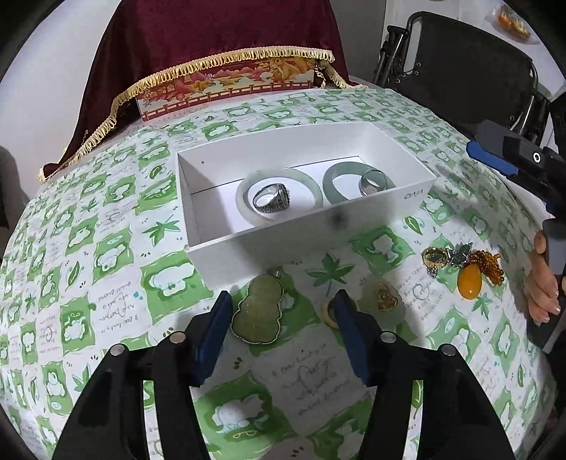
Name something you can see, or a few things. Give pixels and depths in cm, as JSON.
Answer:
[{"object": "white box", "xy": [311, 233], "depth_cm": 12.3}, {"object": "tablecloth", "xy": [105, 247], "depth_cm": 13.6}]

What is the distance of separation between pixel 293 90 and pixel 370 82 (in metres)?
0.48

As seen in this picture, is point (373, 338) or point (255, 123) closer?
point (373, 338)

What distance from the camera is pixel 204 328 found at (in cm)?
8.0

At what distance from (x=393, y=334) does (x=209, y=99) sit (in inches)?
19.22

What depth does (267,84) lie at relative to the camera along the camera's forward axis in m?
0.39

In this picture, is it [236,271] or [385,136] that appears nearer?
[236,271]

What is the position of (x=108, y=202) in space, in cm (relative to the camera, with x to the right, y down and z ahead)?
(-18.5, -4.0, 17.1)

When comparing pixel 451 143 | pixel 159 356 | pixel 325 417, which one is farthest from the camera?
pixel 451 143

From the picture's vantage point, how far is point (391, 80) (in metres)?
0.54

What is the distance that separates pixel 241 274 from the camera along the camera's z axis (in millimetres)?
126

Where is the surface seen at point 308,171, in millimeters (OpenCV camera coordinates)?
(23, -64, 195)

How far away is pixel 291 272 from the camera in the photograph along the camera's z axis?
0.14m

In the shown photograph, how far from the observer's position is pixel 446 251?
13.9 centimetres

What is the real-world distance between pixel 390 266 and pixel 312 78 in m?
0.48

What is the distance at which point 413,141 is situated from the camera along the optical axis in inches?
10.49

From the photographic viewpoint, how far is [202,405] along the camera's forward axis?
0.08 metres

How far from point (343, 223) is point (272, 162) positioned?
0.301ft
